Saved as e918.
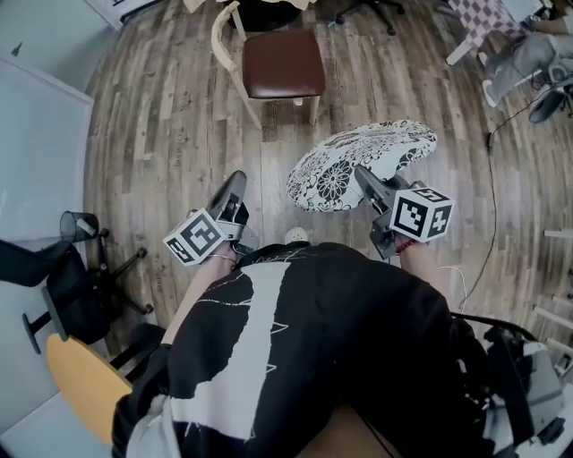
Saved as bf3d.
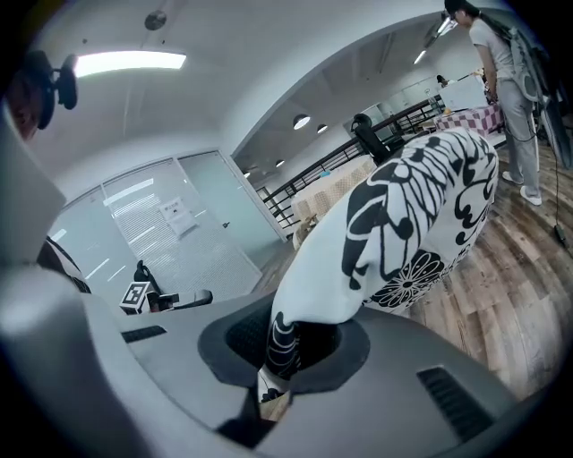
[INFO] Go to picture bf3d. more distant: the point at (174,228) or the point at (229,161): the point at (229,161)
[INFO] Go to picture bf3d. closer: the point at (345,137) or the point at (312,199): the point at (312,199)
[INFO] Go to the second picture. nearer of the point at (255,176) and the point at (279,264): the point at (279,264)
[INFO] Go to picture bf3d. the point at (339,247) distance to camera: 0.06 meters
